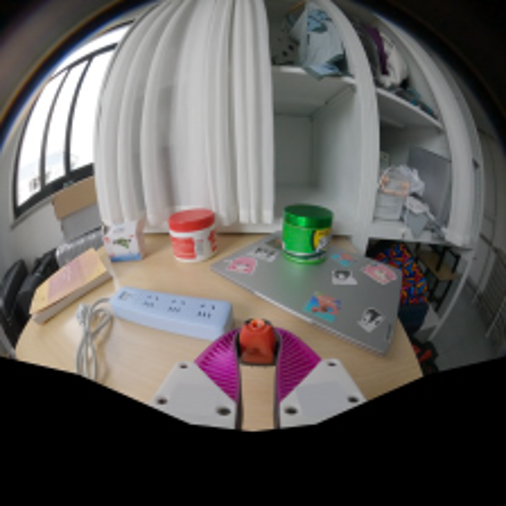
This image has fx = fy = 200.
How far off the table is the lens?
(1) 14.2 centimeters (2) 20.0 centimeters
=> (2) 20.0 centimeters
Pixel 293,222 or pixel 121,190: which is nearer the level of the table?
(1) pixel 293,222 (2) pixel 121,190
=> (1) pixel 293,222
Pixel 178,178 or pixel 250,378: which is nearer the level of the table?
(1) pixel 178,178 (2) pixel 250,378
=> (2) pixel 250,378
